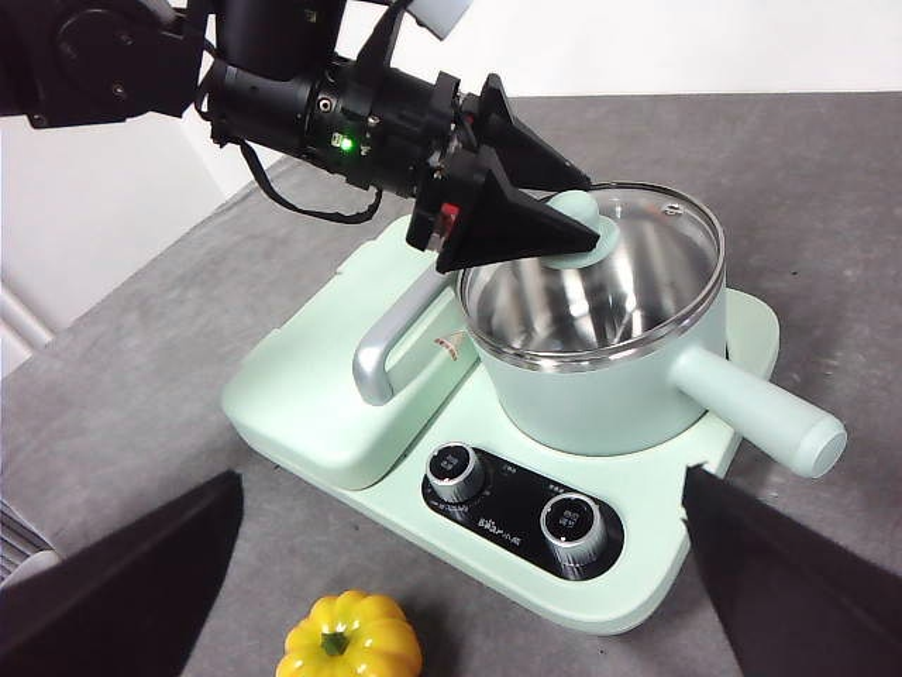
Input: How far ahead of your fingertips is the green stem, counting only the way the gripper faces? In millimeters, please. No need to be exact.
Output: around 165 mm
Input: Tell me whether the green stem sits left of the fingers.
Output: yes
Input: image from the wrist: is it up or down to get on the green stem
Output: down
